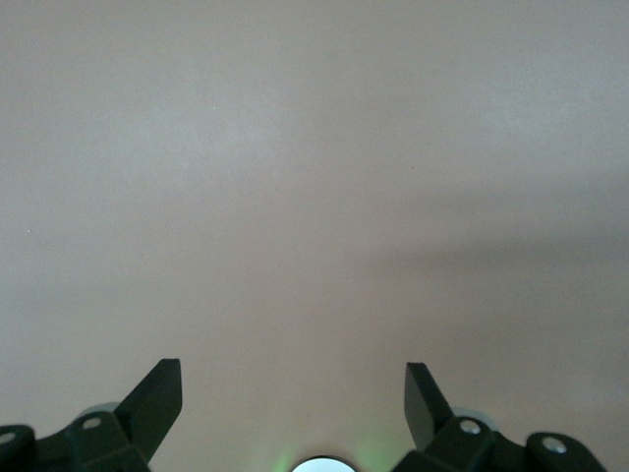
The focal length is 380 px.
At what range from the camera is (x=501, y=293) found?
624 millimetres

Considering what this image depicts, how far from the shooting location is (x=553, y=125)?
56.9 cm

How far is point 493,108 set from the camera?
56.9 centimetres

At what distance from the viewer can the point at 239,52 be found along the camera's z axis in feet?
1.87

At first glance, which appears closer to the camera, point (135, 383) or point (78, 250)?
point (78, 250)

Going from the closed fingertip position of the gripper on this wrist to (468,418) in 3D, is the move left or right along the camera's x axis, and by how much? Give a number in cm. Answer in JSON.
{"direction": "right", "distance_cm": 5.4}

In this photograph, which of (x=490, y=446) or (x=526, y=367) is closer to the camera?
(x=490, y=446)

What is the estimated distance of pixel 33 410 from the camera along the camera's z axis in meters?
0.71

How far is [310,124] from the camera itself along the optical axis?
0.59 metres

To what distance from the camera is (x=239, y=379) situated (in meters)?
0.68

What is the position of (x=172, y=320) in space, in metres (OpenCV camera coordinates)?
(-0.253, 0.139, 0.661)

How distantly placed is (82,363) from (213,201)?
0.39m

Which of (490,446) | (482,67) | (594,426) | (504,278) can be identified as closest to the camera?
(490,446)

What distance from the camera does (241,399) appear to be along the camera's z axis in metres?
0.69

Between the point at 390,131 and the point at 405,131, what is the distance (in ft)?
0.07

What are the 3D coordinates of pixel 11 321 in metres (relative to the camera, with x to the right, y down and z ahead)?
(-0.547, 0.144, 0.675)

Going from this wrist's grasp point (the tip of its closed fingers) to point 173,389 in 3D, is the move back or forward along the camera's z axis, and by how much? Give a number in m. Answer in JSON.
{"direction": "back", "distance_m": 0.019}

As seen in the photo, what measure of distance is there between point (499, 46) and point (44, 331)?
0.89 meters

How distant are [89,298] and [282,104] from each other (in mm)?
469

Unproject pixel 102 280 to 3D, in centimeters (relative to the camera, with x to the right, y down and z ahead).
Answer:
(-37.0, 7.0, 65.2)

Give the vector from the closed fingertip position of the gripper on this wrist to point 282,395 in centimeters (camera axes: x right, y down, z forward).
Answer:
(-5.2, 21.6, 51.5)

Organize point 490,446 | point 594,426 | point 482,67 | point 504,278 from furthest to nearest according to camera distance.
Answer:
1. point 594,426
2. point 504,278
3. point 482,67
4. point 490,446

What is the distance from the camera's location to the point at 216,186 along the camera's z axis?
2.007 ft

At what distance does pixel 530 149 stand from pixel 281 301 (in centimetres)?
46.0

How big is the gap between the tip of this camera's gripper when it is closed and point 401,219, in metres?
0.48

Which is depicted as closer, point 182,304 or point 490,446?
point 490,446

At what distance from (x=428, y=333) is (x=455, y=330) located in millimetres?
46
